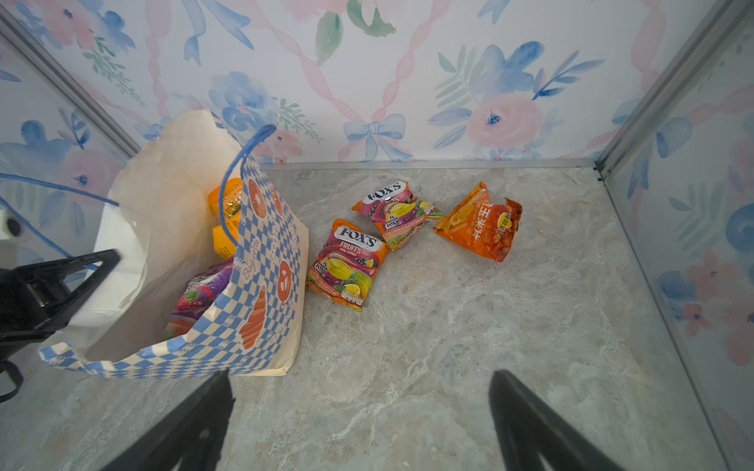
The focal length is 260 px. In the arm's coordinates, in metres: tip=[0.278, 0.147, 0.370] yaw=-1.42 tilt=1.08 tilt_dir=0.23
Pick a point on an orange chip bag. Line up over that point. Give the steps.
Orange chip bag: pixel (480, 224)
Where the gripper would land: (390, 418)
Error right in the image ≈ 0.179 m
Error up in the image ≈ 0.260 m
Image right, in the arm's axes = (cos(yaw), sin(yaw)) = (cos(-1.42), sin(-1.42)) = (0.150, -0.989)
Image up, in the arm's axes = (-sin(yaw), cos(yaw)) = (0.989, 0.150)
Move = error right × image right + error up × image up = 0.179 × (0.150, -0.989) + 0.260 × (0.989, 0.150) = (0.284, -0.138) m
New position = tip + move = (0.278, 0.147) + (0.284, -0.138) = (0.562, 0.009) m
Length of the move = √(0.284² + (-0.138)²) = 0.316 m
Lined up already (within 0.02 m)? 0.316 ≥ 0.02, so no
